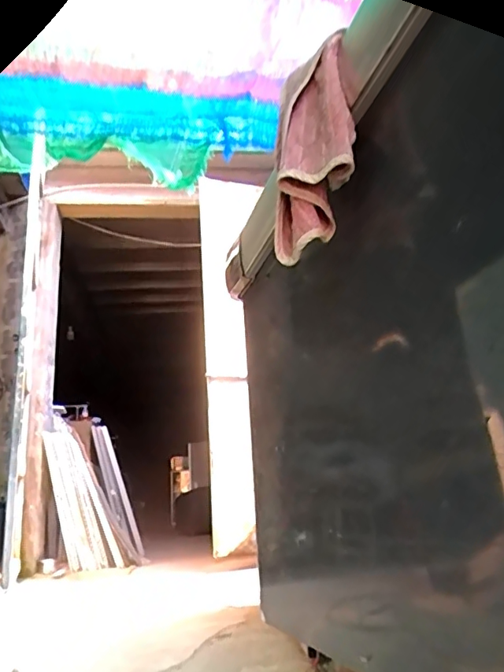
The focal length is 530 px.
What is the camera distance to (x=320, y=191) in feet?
1.473

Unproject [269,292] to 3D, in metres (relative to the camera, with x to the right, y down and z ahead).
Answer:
(0.023, -0.058, 0.698)

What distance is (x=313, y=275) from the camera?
1.884 feet

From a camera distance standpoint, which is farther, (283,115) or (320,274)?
(320,274)

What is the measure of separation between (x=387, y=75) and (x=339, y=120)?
4.9 cm

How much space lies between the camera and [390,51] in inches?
15.81

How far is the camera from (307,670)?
4.707 ft

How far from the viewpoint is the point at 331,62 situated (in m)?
0.467

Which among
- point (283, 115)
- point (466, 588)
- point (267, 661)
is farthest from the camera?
point (267, 661)

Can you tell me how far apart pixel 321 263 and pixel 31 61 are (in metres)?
2.486

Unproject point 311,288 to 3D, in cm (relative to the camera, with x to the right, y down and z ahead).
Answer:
(6.6, -5.3, 58.7)

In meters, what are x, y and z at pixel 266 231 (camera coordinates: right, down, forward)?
(0.018, -0.130, 0.656)

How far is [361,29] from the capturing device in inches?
16.89

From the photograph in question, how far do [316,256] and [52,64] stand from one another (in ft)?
8.158

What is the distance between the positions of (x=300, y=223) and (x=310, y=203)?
20mm

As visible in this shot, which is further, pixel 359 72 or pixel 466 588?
pixel 466 588

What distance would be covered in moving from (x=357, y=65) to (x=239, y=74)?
7.797 feet

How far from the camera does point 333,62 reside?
0.466 meters

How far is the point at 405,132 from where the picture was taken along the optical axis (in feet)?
1.568

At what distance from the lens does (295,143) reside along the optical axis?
45.4cm

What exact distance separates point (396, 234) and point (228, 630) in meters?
2.316

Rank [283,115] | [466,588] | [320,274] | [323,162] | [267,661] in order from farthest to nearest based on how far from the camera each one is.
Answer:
[267,661] → [466,588] → [320,274] → [283,115] → [323,162]
